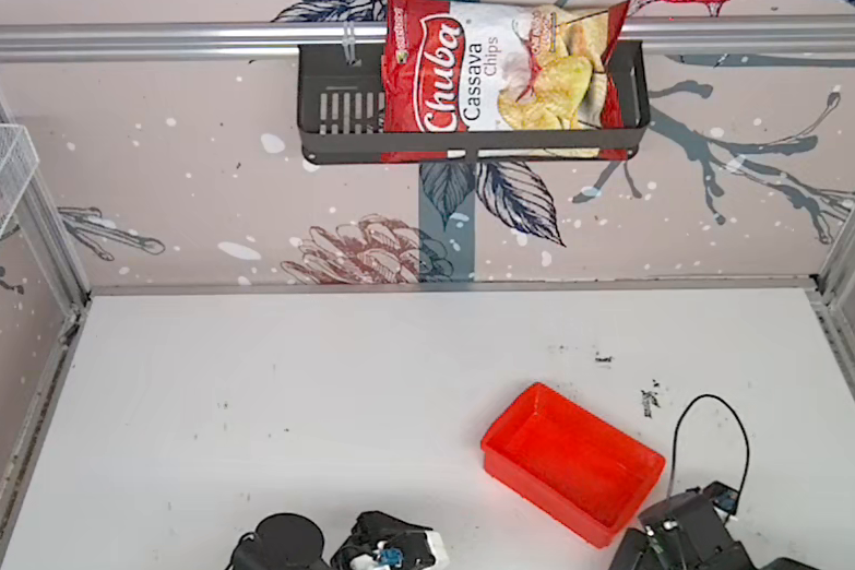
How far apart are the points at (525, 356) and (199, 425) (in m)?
0.47
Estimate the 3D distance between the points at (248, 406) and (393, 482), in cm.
23.6
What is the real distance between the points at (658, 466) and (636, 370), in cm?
20.3
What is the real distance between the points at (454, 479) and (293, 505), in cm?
20.7
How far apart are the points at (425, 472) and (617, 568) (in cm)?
29.0
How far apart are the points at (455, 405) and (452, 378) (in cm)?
4.4
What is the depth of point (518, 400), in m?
1.02
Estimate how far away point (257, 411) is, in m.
1.09
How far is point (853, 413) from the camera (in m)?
1.09
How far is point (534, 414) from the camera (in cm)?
106.9
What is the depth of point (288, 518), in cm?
65.6
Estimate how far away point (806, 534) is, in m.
0.97
